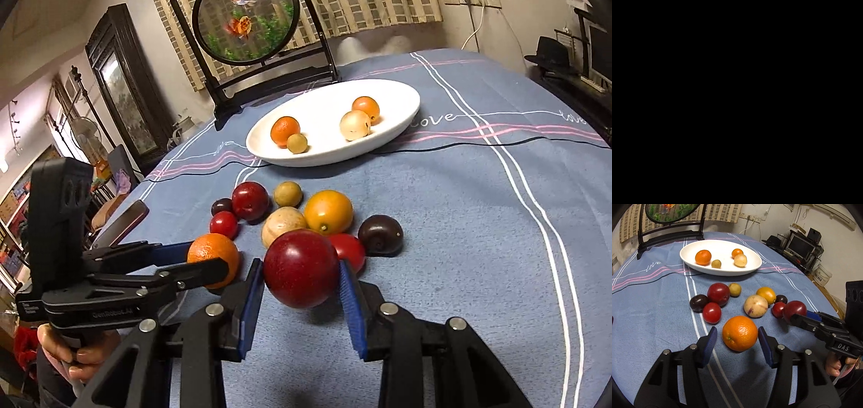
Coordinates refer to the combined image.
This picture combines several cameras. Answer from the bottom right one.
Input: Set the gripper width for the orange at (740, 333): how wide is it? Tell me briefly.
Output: Maybe 0.044 m.
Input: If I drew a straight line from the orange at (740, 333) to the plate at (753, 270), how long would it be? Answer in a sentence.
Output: The distance is about 0.167 m.
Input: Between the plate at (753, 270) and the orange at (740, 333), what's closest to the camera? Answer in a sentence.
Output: I'd say the orange.
